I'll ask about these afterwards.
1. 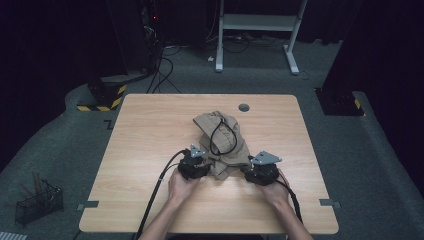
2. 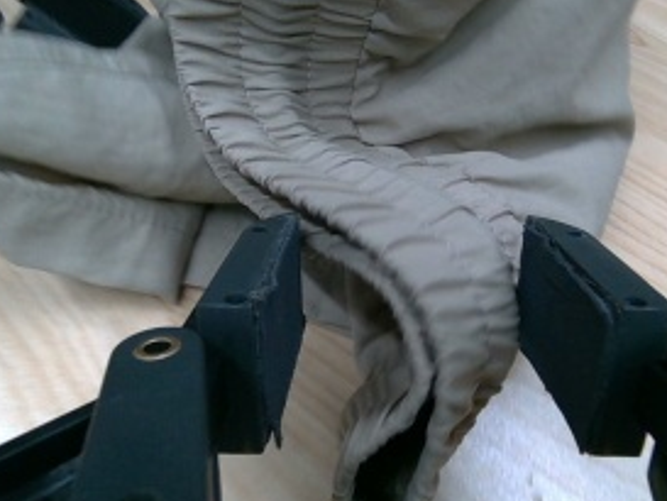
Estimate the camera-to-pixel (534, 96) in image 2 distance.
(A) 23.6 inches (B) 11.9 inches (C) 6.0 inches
(C) 6.0 inches
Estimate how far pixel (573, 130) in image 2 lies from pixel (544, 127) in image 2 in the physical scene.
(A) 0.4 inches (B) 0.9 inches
(A) 0.4 inches
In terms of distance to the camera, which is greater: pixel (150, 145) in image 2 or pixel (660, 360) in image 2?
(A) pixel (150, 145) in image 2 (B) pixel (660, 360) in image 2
(A) pixel (150, 145) in image 2
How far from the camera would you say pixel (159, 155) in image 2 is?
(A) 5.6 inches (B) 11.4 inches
(A) 5.6 inches
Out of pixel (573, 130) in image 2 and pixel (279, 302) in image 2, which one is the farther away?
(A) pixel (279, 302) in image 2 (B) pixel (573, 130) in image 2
(B) pixel (573, 130) in image 2
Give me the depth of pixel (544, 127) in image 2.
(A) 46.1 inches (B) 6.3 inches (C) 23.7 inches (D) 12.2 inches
(B) 6.3 inches
